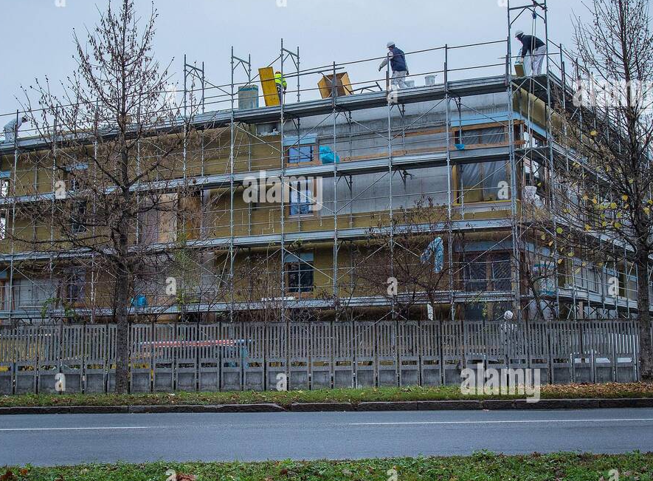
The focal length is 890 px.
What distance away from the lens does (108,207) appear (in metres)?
21.8

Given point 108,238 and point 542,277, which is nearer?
point 108,238

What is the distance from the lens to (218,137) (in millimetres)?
36785

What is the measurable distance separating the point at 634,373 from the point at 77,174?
15.0 meters

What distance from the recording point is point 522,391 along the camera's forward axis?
18891 mm

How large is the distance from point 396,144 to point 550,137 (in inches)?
248

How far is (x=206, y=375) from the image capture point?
2272 centimetres

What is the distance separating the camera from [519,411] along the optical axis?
54.0 ft

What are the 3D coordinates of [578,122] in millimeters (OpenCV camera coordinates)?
(7529, -3543, 27006)

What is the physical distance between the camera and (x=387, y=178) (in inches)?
1395

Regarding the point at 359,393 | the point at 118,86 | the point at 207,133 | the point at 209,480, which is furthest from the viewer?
the point at 207,133

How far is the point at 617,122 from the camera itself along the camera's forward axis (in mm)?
22067

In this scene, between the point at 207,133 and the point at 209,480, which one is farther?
the point at 207,133

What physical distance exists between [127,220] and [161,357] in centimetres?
371

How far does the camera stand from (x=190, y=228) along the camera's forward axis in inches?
1241

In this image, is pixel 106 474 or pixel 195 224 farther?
pixel 195 224

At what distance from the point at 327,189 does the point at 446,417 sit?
2174 cm

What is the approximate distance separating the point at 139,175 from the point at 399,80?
16552 millimetres

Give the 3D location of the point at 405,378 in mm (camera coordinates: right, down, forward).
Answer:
(2017, 3537, 23004)

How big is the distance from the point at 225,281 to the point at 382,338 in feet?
40.0

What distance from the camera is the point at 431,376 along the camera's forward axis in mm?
22957

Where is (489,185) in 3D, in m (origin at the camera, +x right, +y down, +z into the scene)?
(6.24, -2.13, 34.44)

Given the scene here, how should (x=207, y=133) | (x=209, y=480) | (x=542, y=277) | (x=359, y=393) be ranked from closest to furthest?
(x=209, y=480)
(x=359, y=393)
(x=542, y=277)
(x=207, y=133)
